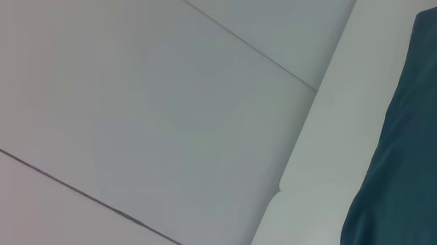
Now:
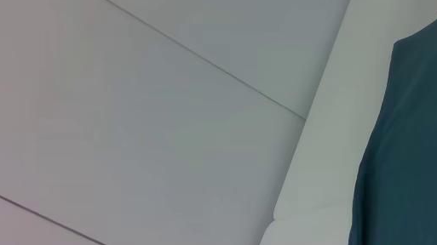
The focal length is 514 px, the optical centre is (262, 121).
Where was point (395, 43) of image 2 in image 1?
[417, 15]
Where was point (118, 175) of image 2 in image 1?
[123, 137]
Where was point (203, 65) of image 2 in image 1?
[214, 29]
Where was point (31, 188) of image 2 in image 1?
[34, 144]
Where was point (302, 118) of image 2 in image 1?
[314, 89]
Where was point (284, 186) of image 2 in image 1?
[291, 157]
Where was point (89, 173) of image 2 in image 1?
[94, 133]
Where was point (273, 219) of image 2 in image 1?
[278, 190]
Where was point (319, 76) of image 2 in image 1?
[333, 47]
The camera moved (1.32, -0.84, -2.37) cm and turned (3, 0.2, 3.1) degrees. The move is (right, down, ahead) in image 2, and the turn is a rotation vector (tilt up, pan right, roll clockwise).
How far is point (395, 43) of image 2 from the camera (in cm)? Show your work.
In image 1: (417, 15)
Lens distortion: small
With the camera's turn undone = (417, 15) rotated by (-3, -0.2, -3.1) degrees = (408, 35)
Shift in x = 408 − 395 = 13 px
Pixels from centre = 408 − 262 = 146 px
Depth = (focal length × move right − pixels from centre × move ahead) / shift = (514 × 1.32 − 146 × (-2.37)) / 13 = (678.48 − (-346.02)) / 13 = 1024.5 / 13 = 78.8 cm
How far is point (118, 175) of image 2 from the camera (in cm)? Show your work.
In image 1: (123, 137)
Lens distortion: small
With the camera's turn undone = (123, 137) rotated by (-3, -0.2, -3.1) degrees = (122, 172)
Shift in x = 122 − 118 = 4 px, too small to triangulate
Estimated depth ≈ 84.4 cm
